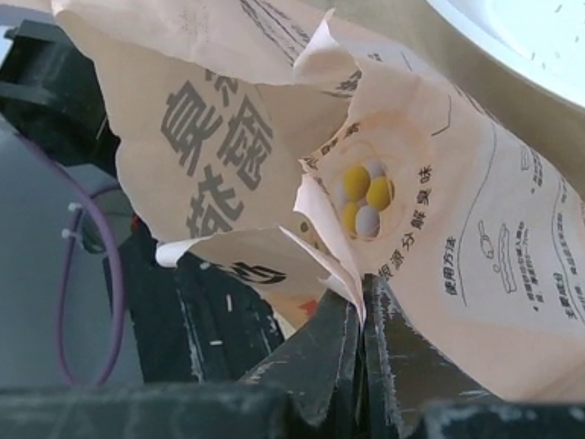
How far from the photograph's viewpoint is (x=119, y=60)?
0.124 meters

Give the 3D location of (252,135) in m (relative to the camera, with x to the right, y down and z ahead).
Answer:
(-0.009, -0.019, 0.139)

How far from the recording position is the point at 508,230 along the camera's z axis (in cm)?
16.7

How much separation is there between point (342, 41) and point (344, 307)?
5.8 cm

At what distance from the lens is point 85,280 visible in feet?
1.758

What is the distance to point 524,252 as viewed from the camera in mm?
169

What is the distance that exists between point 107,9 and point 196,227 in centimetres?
5.3

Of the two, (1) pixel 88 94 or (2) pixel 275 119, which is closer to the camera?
(2) pixel 275 119

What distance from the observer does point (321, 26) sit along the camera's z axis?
0.437 feet

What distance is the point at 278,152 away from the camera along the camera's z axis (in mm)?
141

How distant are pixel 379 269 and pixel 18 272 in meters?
0.553

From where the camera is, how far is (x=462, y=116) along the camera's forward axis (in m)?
0.155

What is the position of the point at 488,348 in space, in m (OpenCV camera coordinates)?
(0.049, 0.033, 0.146)

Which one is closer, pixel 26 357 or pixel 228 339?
pixel 228 339

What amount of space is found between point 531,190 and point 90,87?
1.154ft

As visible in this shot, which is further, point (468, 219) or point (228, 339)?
point (228, 339)

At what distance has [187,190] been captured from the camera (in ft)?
0.470

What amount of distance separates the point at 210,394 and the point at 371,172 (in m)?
0.105

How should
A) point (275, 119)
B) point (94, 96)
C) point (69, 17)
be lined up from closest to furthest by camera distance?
1. point (69, 17)
2. point (275, 119)
3. point (94, 96)

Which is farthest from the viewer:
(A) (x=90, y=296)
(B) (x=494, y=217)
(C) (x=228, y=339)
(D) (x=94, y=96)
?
(A) (x=90, y=296)

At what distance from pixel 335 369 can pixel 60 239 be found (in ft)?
1.799

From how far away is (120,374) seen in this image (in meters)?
0.456

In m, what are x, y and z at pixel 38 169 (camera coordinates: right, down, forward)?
(-0.270, -0.054, 0.677)
